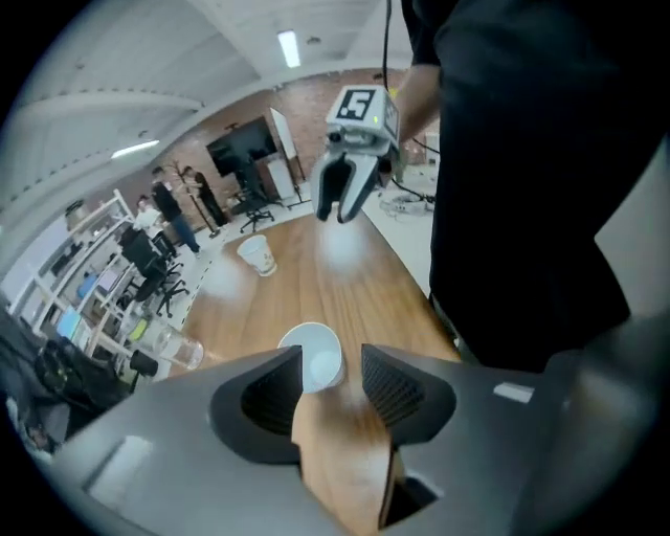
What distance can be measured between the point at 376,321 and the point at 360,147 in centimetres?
25.8

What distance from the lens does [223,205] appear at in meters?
3.427

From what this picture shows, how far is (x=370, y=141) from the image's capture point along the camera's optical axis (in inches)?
6.53

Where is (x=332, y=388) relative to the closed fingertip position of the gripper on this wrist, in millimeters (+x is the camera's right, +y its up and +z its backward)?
(-10, -115, -73)

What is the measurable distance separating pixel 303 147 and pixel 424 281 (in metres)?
3.587

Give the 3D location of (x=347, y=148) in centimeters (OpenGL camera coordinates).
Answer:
(1.8, 16.2, -18.5)

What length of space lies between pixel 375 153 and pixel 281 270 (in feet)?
1.056

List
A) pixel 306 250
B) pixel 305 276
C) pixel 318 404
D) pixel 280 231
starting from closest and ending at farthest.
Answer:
pixel 318 404
pixel 305 276
pixel 306 250
pixel 280 231

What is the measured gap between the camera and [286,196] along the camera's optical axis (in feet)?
10.539

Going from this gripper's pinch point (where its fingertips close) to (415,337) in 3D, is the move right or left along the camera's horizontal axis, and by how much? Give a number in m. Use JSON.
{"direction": "right", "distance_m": 0.114}

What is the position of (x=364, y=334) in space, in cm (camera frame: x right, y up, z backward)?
(4.9, -10.7, -23.1)

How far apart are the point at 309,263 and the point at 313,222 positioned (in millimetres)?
211

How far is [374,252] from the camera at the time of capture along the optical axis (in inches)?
14.05

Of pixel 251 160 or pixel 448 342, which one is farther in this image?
pixel 251 160

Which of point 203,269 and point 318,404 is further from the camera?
point 203,269

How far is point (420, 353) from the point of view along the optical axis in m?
0.191

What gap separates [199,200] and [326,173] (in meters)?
4.732

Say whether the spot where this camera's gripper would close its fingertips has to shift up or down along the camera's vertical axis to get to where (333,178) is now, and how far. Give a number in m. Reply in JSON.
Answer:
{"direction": "up", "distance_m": 0.186}

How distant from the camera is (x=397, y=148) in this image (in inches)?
7.06

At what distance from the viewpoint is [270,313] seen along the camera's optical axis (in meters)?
0.295

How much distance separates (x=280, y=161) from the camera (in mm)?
2762

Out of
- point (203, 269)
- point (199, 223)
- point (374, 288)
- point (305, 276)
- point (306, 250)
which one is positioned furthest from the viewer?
point (199, 223)

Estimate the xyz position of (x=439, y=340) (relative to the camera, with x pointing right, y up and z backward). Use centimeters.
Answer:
(15.7, -11.1, -19.5)

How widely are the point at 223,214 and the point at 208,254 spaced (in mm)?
1405

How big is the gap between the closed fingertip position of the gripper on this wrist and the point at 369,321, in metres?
0.148

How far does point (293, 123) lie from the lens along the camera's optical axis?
2.561m

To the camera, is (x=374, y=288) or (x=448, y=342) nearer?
(x=448, y=342)
